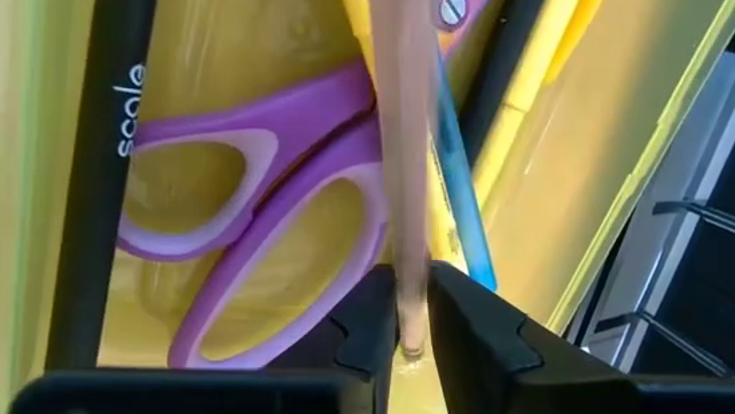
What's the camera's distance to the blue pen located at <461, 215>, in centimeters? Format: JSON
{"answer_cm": 12.0}
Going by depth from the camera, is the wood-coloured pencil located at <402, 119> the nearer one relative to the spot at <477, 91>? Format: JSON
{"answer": true}
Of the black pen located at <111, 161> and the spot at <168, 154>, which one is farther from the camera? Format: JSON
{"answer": "spot at <168, 154>"}
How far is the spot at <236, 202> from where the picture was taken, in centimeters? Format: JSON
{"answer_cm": 10.9}
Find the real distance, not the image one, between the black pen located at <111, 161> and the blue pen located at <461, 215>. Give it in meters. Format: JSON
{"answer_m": 0.085}
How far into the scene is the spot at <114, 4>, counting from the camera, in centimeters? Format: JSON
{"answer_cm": 7.6}
